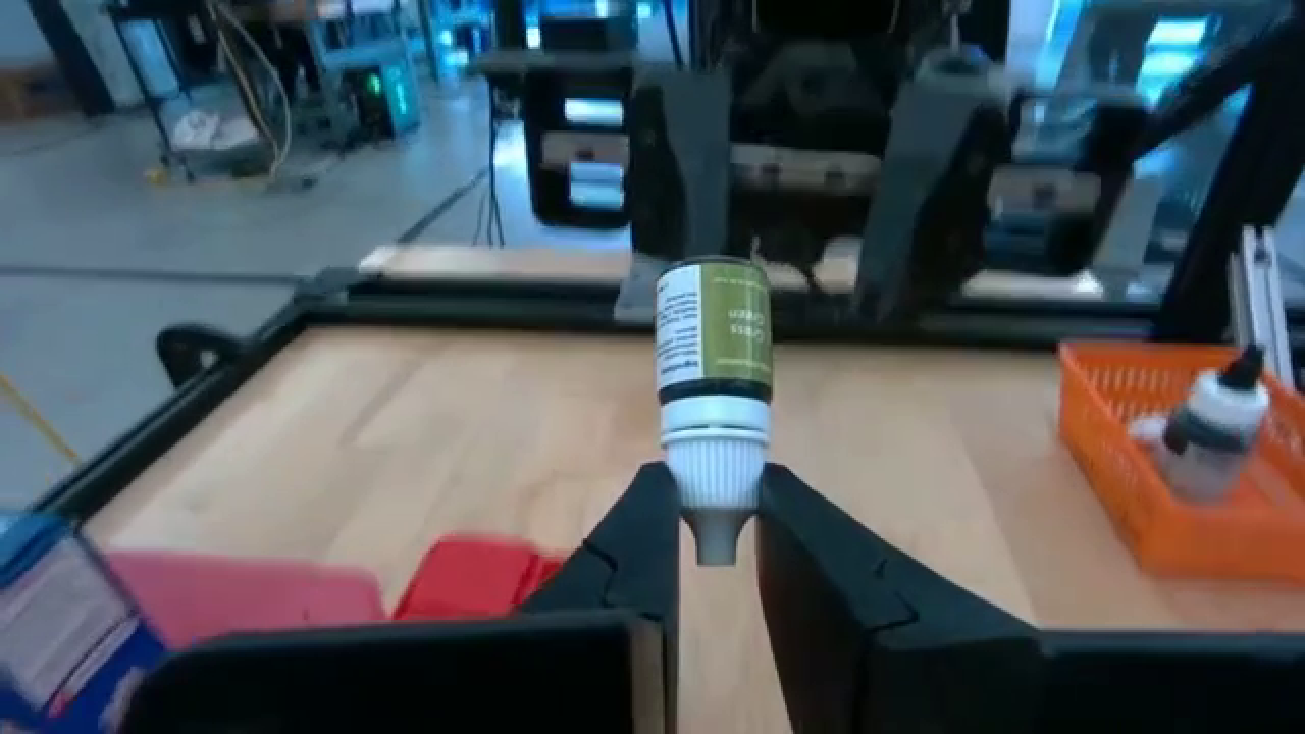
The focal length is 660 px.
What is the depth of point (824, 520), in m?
0.08
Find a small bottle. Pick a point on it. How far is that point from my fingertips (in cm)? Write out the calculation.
Where the fingertips would meet: pixel (718, 488), depth: about 11.0 cm
Small bottle: pixel (1204, 441), depth: about 31.5 cm
Forward = object depth - fingertip depth = 31.5 - 11.0 = 20.5 cm
Right of the fingertips: about 25.4 cm
Down from the fingertips: about 1.4 cm
Straight-line distance = sqrt(forward^2 + right^2 + down^2) = sqrt(20.5^2 + 25.4^2 + 1.4^2) = 32.7 cm
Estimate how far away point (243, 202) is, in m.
3.44
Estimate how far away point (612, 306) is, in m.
0.56
